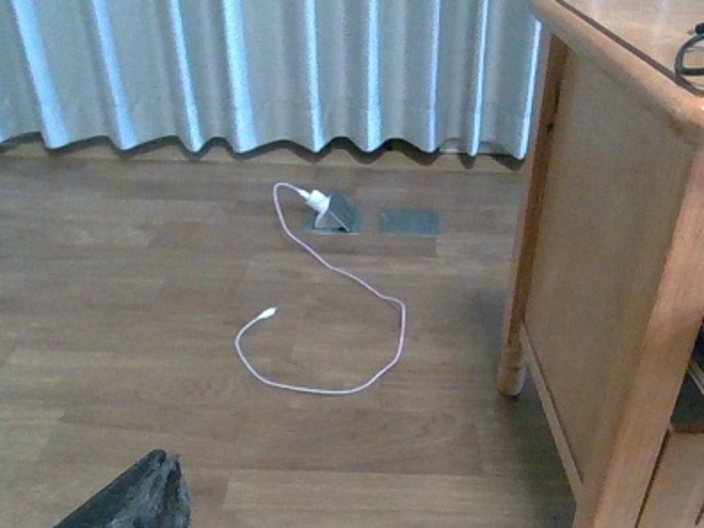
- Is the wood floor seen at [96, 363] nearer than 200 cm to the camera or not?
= yes
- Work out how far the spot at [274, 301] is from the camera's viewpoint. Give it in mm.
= 1241
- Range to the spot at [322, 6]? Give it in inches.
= 68.2
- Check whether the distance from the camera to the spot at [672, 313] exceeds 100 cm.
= no
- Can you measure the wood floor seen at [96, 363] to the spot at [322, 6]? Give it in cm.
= 104.4
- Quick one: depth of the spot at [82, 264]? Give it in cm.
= 137.6
